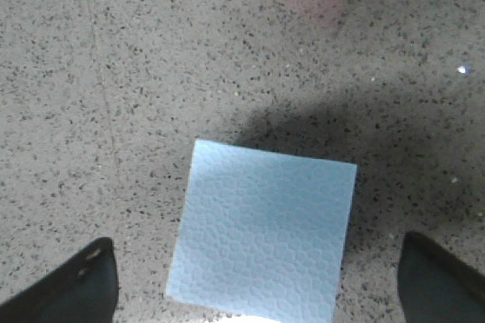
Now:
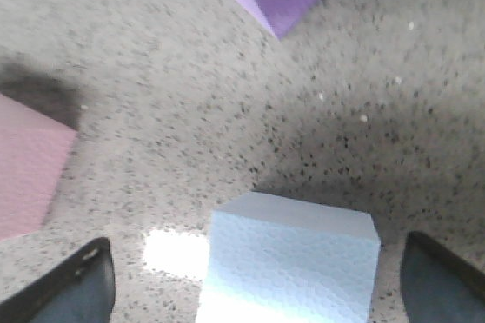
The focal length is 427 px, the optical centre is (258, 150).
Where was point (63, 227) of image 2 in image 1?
out of view
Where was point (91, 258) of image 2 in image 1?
on the gripper
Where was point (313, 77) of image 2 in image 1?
out of view
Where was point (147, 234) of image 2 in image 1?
out of view
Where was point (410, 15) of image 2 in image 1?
out of view
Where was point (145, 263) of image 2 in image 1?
out of view
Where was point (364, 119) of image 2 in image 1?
out of view
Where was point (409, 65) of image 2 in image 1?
out of view
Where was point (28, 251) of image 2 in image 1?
out of view
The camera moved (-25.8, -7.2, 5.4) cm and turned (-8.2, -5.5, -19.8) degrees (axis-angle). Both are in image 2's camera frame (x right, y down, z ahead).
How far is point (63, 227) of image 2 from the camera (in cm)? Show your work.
Match in image 1: out of view, so can't triangulate
Depth ≈ 23.1 cm
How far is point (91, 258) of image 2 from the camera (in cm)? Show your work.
Match in image 1: it moves with the camera, so can't triangulate
Depth ≈ 10.0 cm
